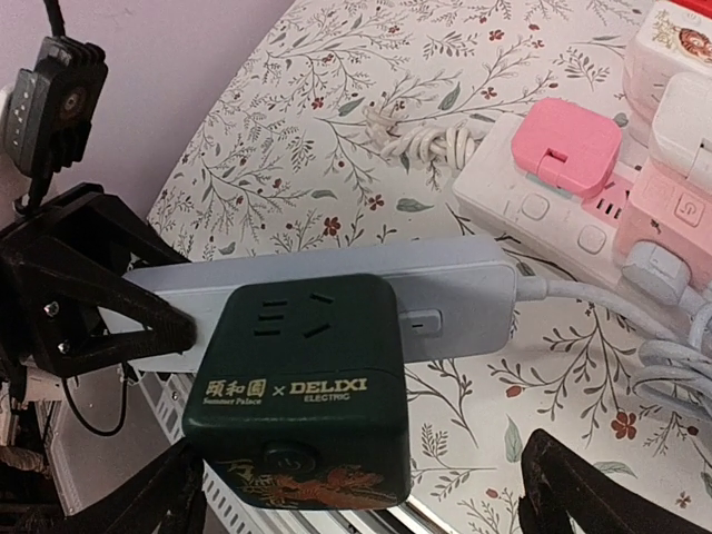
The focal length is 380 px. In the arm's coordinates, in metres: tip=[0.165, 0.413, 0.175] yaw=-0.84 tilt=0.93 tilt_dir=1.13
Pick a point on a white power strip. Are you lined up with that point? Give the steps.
White power strip: at (567, 228)
Going straight down, the gripper lands at: (362, 461)
Offset right in the image ~ 0.078 m
Offset up in the image ~ 0.110 m
Image right, in the arm's axes = (cos(yaw), sin(yaw)) = (cos(-0.84), sin(-0.84)) = (0.667, -0.745)
Image up, in the arm's axes = (-sin(yaw), cos(yaw)) = (0.745, 0.667)
Move = offset right * image right + offset up * image up = 0.078 * (0.667, -0.745) + 0.110 * (0.745, 0.667) = (0.134, 0.015) m
New position = tip + move = (0.165, 0.413) + (0.134, 0.015) = (0.299, 0.428) m
Length of the move = sqrt(0.134**2 + 0.015**2) = 0.135 m
Lined up (within 0.02 m)? 0.135 >= 0.02, so no
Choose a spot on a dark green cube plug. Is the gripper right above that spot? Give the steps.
Dark green cube plug: at (295, 416)
Going straight down, the gripper lands at: (362, 461)
Offset right in the image ~ -0.002 m
Offset up in the image ~ 0.013 m
Image right, in the arm's axes = (cos(yaw), sin(yaw)) = (cos(-0.84), sin(-0.84)) = (0.667, -0.745)
Image up, in the arm's axes = (-sin(yaw), cos(yaw)) = (0.745, 0.667)
Move = offset right * image right + offset up * image up = -0.002 * (0.667, -0.745) + 0.013 * (0.745, 0.667) = (0.008, 0.010) m
New position = tip + move = (0.165, 0.413) + (0.008, 0.010) = (0.173, 0.423) m
Length of the move = sqrt(0.008**2 + 0.010**2) = 0.013 m
Lined up (within 0.02 m)? 0.013 < 0.02, so yes
